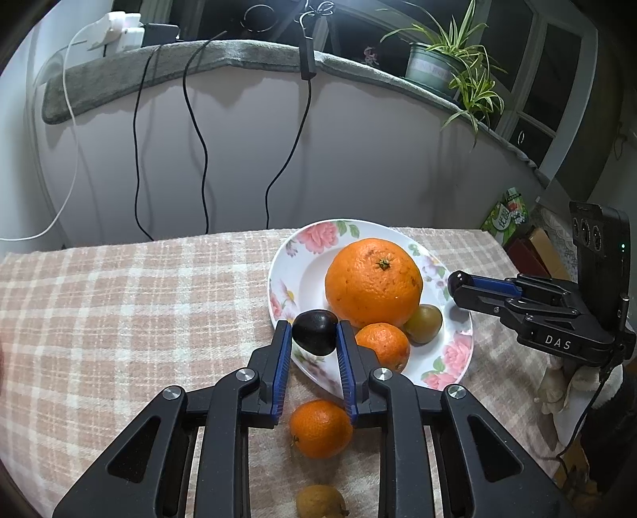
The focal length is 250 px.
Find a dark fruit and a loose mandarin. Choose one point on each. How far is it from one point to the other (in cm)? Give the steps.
Dark fruit: at (314, 334), depth ≈ 11.6 cm
Loose mandarin: at (320, 428), depth ≈ 10.6 cm
Difference across the image ≈ 5.1 cm
Depth difference = 11.6 − 10.6 = 1.0 cm
Straight-line distance = √(difference across the image² + depth difference²) = √(5.1² + 1.0²) = 5.2 cm
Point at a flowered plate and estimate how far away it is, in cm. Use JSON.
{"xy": [296, 255], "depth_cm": 19.6}
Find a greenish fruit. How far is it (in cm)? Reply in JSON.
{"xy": [425, 328], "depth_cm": 17.2}
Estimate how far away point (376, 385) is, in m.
0.07
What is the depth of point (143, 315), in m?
0.15
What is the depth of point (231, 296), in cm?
18.6
